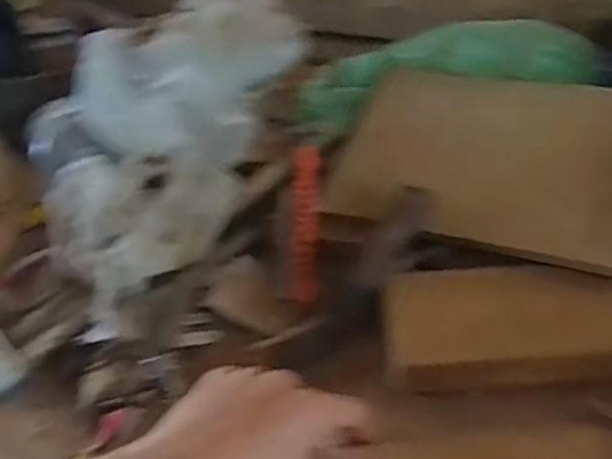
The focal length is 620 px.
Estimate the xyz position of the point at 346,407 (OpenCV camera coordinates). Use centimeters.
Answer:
(2.3, 10.3, 36.1)

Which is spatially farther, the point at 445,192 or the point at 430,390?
the point at 445,192

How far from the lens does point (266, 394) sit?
1.110 feet

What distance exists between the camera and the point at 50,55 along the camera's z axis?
1038 mm

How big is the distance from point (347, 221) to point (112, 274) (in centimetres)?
26.0

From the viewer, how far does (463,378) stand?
0.514m

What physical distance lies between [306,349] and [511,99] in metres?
0.388

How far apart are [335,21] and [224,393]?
871 mm

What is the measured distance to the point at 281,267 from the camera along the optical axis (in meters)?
0.645

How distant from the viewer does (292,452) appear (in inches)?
13.00

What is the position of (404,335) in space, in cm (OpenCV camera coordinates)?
(8.5, 9.1, 53.5)

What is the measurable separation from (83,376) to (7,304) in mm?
149

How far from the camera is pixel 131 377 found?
0.524 meters

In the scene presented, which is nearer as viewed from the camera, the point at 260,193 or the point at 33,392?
the point at 33,392

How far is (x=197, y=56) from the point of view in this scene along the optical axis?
2.644 feet

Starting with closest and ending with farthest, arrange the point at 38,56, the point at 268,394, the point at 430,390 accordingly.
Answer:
the point at 268,394 < the point at 430,390 < the point at 38,56

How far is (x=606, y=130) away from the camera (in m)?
0.667

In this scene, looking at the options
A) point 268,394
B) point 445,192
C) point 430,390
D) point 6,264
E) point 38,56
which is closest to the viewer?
point 268,394

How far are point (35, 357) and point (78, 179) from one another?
6.69 inches

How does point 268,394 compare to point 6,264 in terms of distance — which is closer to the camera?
point 268,394

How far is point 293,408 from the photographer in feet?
1.115

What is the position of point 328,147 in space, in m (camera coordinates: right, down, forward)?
(0.027, -0.097, 0.734)

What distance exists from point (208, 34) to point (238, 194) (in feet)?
0.860
